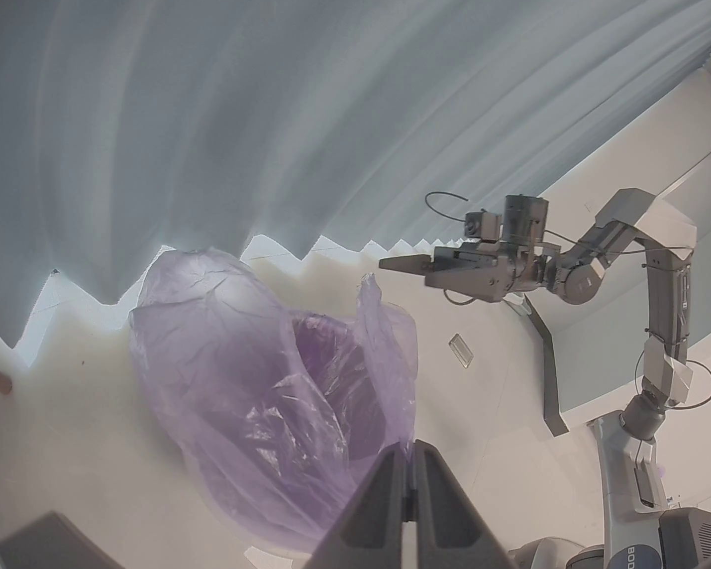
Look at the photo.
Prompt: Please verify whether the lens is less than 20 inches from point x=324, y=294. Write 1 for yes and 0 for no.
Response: 0

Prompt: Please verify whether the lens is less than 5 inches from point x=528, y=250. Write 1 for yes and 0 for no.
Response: 0

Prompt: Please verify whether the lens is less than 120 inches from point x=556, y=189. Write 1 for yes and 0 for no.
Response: 1

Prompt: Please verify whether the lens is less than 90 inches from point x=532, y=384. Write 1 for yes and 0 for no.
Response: 1

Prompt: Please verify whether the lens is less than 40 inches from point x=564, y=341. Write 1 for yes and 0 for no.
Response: 0

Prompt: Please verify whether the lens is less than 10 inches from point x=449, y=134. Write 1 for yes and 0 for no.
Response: 0

